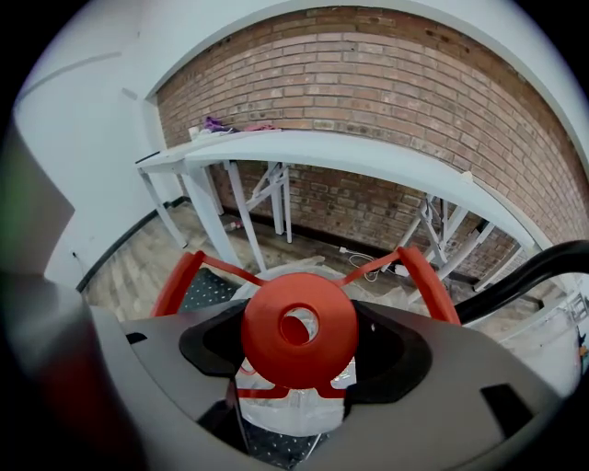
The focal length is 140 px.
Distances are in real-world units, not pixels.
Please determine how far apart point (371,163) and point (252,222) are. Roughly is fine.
1222 millimeters
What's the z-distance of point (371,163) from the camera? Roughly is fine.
159 millimeters
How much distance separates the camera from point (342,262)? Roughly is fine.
944 millimeters
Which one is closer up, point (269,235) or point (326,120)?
Point (326,120)
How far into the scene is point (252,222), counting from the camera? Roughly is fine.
1248 millimeters
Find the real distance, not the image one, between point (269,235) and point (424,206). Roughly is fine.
1049 millimeters
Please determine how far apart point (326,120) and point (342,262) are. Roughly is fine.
862 millimeters
